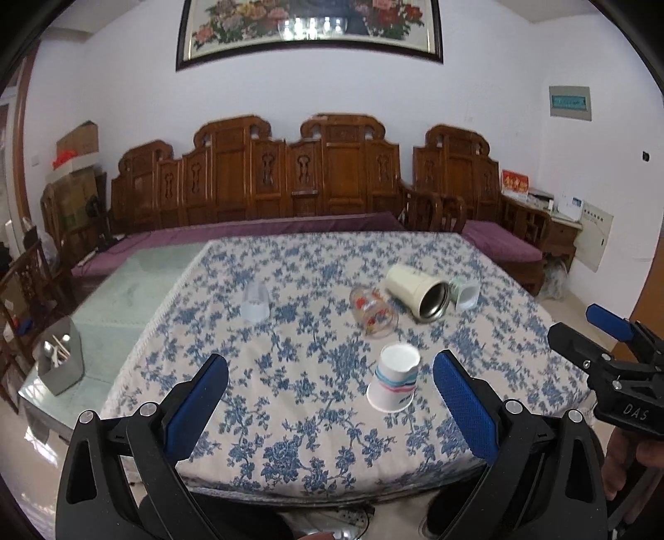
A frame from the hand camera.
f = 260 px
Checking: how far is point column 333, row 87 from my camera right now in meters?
approximately 1.25 meters
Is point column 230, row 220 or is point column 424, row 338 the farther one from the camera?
point column 230, row 220
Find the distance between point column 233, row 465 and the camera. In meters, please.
approximately 0.24 meters
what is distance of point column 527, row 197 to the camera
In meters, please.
approximately 1.46 meters
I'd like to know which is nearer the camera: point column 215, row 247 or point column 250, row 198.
point column 215, row 247
